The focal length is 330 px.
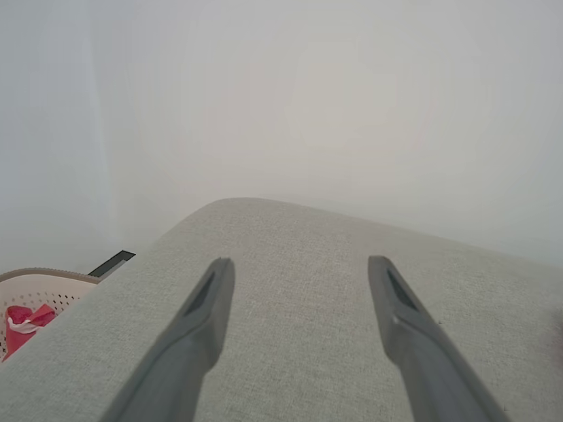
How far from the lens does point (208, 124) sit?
651 mm

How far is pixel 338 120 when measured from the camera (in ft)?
1.881

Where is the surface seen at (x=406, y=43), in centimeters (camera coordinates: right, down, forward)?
(19.1, -25.7, 49.2)

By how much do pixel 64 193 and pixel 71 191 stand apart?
13 mm

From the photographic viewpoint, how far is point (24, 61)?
553 millimetres

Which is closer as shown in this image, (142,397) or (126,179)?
(142,397)

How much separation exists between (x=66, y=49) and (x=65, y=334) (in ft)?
1.834

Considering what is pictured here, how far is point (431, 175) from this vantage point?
56.9cm

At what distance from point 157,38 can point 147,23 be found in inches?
1.15

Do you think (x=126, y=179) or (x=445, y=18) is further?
(x=126, y=179)

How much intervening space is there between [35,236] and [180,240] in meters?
0.430

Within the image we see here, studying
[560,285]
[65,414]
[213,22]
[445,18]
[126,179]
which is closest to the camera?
[65,414]

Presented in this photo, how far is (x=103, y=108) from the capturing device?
27.87 inches

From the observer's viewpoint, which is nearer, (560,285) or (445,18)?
(560,285)

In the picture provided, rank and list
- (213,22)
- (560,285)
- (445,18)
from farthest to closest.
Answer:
(213,22) > (445,18) > (560,285)

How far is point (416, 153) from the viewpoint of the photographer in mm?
559

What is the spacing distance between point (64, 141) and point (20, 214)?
0.156 meters

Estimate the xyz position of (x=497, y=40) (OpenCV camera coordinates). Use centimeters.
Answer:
(31.5, -25.1, 45.5)

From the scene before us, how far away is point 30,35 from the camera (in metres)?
0.551

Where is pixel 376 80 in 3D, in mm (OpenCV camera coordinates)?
(154, -212, 527)

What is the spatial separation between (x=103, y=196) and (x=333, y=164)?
0.537 meters

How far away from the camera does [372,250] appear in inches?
14.88

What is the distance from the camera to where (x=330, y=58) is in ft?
1.749
